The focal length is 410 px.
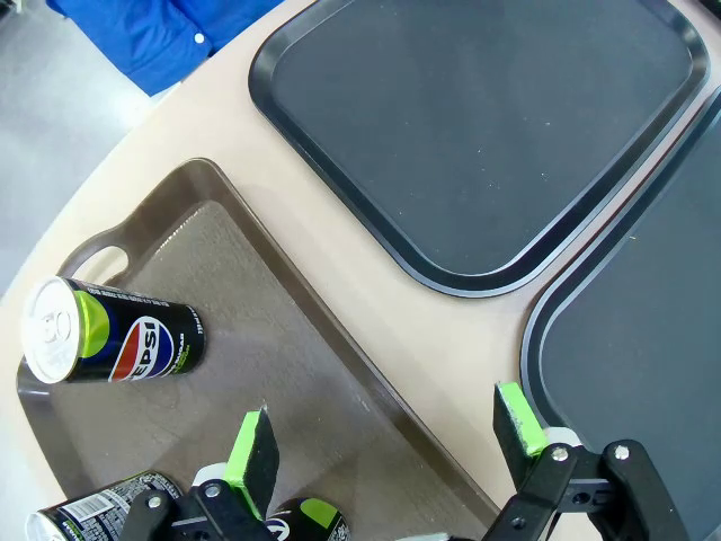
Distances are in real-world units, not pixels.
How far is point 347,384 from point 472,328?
0.268ft

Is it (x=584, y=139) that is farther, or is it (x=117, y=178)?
(x=117, y=178)

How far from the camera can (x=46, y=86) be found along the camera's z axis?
1239mm

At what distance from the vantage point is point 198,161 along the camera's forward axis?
0.253 meters

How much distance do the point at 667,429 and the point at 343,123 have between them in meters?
0.301

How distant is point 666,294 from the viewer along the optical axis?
21.3cm

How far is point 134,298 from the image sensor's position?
0.643ft

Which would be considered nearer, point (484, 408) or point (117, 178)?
point (484, 408)

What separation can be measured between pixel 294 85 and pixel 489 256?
183 millimetres

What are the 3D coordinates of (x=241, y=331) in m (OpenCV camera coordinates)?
(-0.077, 0.036, 0.255)

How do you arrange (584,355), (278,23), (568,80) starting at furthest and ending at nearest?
1. (278,23)
2. (568,80)
3. (584,355)

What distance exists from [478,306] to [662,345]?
130 mm

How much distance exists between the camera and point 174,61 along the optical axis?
408mm

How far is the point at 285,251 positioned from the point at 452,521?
201 mm

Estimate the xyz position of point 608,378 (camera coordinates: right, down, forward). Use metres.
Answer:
(0.152, 0.063, 0.213)

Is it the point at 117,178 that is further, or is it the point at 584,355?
the point at 117,178

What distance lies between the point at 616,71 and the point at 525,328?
0.206 meters

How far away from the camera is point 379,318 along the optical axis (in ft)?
0.803

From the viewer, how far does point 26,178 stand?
3.853 feet

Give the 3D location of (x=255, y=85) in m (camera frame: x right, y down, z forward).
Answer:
(-0.079, -0.142, 0.276)

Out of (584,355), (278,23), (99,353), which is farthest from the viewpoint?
(278,23)

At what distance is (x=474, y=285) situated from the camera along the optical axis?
234 millimetres

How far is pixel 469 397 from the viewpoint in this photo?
230 millimetres
